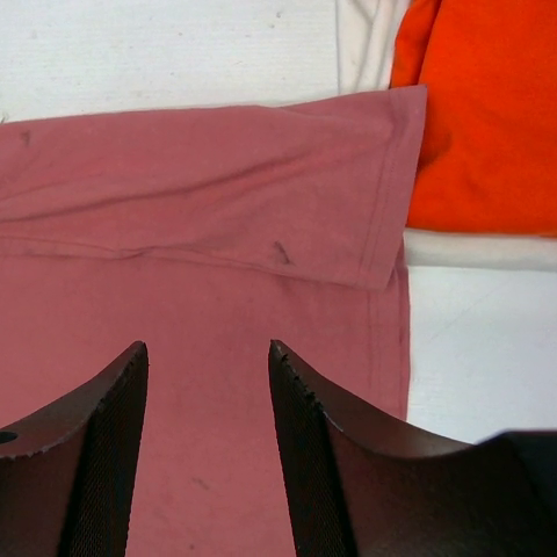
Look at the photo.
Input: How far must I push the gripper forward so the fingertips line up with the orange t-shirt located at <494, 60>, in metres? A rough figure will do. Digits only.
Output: 0.18
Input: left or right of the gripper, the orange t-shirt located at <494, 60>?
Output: right
